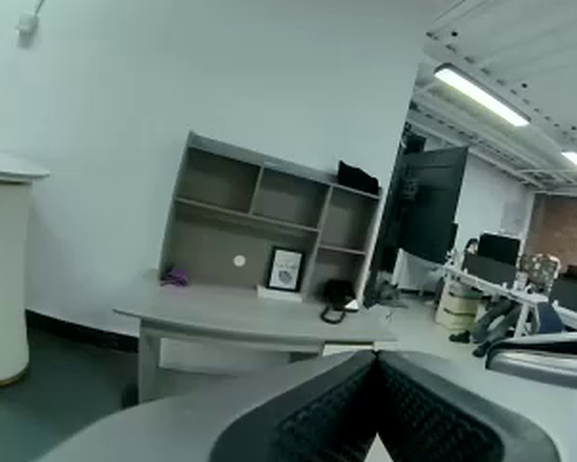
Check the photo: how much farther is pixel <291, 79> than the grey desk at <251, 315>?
0.17 m

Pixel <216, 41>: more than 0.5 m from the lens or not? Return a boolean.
true

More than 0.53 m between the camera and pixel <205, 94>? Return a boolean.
true

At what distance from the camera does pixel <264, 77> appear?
1.24 m

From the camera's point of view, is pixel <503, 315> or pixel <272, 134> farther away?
pixel <503, 315>

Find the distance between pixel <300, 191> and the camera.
1.34 m

